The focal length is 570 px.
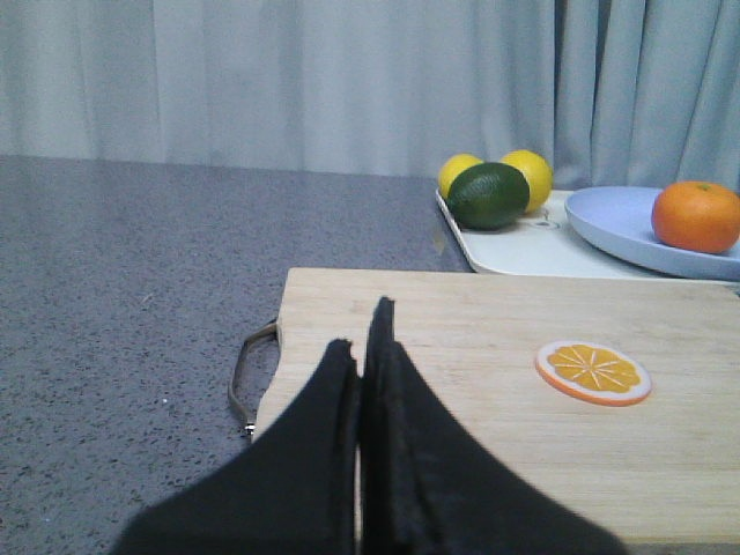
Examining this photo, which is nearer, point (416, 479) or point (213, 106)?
point (416, 479)

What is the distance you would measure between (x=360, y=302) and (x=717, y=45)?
65.2cm

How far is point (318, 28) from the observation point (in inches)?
27.49

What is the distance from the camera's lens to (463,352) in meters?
0.318

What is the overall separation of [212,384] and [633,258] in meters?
0.358

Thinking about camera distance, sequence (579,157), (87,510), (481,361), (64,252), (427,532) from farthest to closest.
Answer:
(579,157), (64,252), (481,361), (87,510), (427,532)

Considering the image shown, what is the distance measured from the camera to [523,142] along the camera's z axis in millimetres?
768

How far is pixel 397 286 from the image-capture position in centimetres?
39.4

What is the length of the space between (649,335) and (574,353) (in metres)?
0.066

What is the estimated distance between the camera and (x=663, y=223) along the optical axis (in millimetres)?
519

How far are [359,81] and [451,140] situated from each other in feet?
0.483

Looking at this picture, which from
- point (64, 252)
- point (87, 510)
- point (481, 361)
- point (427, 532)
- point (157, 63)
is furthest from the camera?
point (157, 63)

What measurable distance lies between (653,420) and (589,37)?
1.928 ft

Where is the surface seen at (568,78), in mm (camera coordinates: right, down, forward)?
(255, -225, 738)

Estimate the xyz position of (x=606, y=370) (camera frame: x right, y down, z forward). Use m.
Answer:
(0.125, 0.063, 0.304)

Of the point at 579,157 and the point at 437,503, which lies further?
the point at 579,157

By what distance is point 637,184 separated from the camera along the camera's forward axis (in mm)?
808

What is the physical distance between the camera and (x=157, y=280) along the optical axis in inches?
16.46

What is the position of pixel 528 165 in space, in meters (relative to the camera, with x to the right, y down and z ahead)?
(0.167, -0.091, 0.599)

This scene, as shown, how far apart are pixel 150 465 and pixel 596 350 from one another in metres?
0.236

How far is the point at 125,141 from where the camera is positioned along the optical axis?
730 mm

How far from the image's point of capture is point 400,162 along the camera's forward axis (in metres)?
0.772

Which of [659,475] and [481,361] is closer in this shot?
[659,475]
